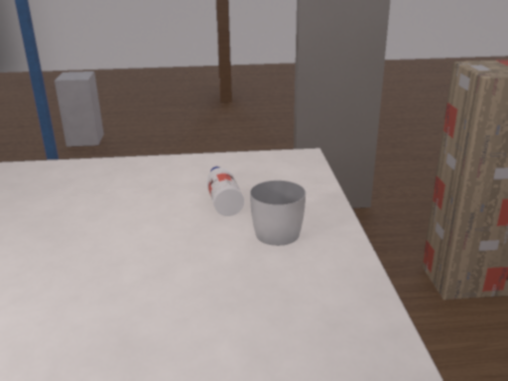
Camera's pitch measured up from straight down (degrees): 64 degrees
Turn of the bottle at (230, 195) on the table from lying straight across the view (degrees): 77 degrees
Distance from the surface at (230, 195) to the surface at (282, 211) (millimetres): 165 mm
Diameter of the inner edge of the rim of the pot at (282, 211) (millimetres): 104 mm
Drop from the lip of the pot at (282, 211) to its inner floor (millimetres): 87 mm
